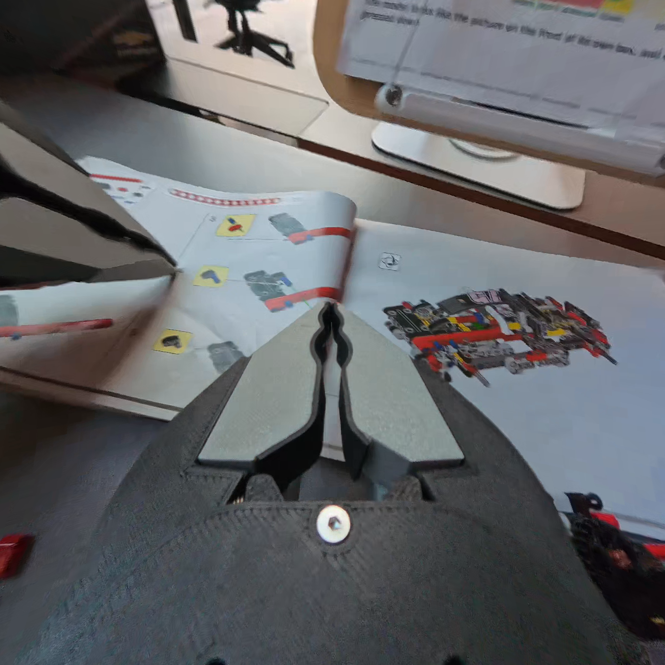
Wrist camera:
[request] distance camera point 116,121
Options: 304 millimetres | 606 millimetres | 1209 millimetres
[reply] 304 millimetres
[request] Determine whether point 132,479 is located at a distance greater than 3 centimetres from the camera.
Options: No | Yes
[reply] Yes
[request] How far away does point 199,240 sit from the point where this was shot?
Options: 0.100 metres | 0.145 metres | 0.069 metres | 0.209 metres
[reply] 0.209 metres
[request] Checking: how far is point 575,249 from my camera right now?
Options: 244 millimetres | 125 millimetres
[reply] 244 millimetres
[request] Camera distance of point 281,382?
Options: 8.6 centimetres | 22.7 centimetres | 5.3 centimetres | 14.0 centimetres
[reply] 8.6 centimetres
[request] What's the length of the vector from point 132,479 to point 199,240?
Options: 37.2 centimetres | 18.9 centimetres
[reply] 18.9 centimetres
